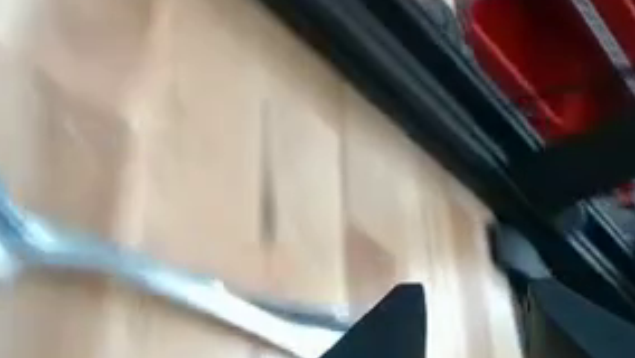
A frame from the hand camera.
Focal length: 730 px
Not the pixel distance, the real one: how far is the point at 327,63 from the point at 220,289? (in centimetres)
around 14.3 centimeters
Depth to the point at 448,330, please. (in centimetres)
around 30.5 centimeters
Give the depth of the point at 609,278 relative to the camera. (in centimetres)
around 43.7 centimeters
What distance is the point at 327,63 from the camera at? (in centimetres)
around 31.9 centimeters
